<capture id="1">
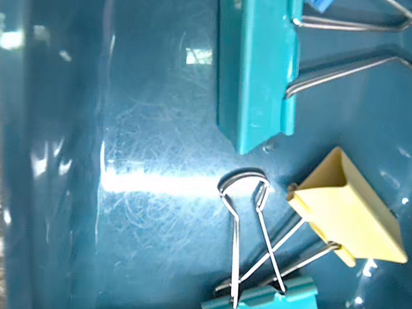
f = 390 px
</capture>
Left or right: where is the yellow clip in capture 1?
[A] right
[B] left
[A] right
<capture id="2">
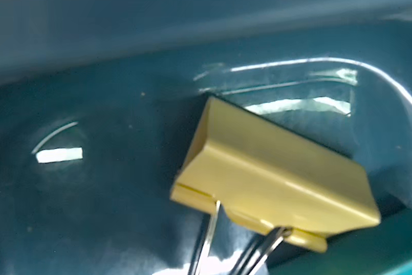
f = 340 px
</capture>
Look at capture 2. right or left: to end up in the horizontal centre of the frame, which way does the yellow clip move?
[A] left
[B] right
[A] left
